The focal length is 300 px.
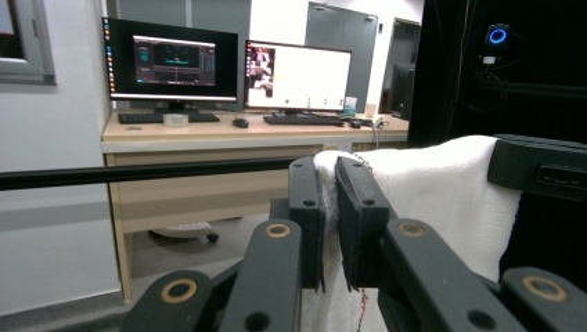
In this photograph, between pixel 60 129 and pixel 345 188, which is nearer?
pixel 345 188

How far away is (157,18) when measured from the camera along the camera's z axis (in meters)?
1.56

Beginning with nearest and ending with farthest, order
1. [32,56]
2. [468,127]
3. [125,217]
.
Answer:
[32,56]
[125,217]
[468,127]

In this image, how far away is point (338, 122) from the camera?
5.487 ft

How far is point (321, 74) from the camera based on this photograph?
5.614ft

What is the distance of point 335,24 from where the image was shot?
4.84 m

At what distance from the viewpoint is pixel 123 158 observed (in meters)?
1.11

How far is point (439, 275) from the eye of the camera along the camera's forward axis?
5.5cm

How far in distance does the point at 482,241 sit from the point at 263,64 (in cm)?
156.7

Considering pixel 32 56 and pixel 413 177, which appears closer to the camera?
pixel 413 177

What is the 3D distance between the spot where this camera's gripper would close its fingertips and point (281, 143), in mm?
1275

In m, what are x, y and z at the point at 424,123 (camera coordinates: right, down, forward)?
(0.593, -0.193, 1.365)

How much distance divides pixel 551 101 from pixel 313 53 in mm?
1081

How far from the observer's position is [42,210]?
1045mm

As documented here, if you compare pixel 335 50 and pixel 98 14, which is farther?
pixel 335 50

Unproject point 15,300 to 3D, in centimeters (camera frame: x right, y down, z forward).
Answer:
(-102.6, 49.8, 110.5)

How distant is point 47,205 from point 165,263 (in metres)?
0.66

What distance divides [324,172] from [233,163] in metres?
0.91

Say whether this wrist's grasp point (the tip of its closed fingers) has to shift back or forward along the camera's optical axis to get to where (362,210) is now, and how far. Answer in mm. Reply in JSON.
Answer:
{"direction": "back", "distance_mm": 37}

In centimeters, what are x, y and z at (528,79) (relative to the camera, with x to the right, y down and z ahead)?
(93.2, -34.5, 118.6)

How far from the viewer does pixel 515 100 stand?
124.5 cm

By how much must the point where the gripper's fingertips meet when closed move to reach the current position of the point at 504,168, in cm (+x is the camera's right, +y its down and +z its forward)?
(9.7, -0.6, 3.7)

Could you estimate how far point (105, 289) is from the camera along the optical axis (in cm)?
123.3

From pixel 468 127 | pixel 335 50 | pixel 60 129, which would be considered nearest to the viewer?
pixel 60 129

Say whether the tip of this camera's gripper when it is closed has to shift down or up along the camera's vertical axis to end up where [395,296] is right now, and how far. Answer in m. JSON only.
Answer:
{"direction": "down", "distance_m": 0.024}

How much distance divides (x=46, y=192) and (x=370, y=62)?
5.22m

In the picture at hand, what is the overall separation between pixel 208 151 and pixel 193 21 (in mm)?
848
